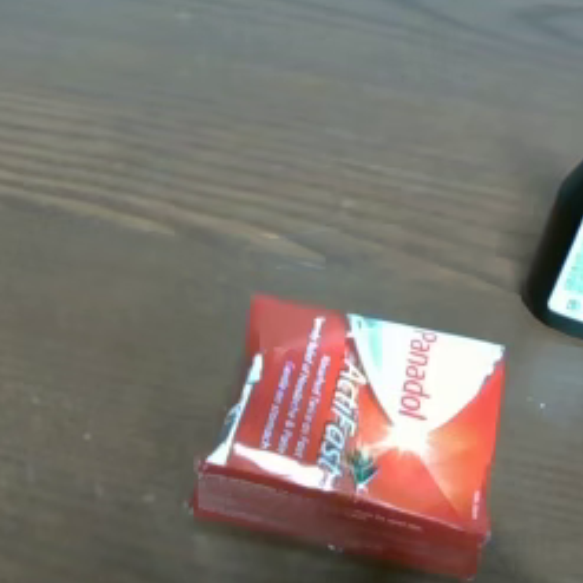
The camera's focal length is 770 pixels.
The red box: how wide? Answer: 3.0 in
